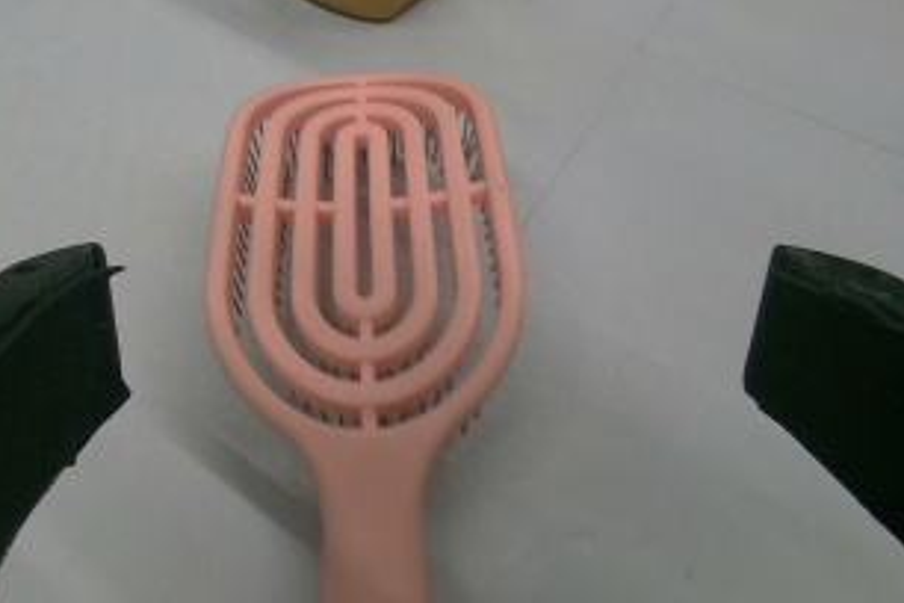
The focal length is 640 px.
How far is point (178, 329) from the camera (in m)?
0.175
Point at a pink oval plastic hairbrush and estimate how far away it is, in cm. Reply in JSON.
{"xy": [367, 300], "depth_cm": 14.3}
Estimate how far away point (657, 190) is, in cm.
21.0
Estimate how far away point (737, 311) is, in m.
0.185
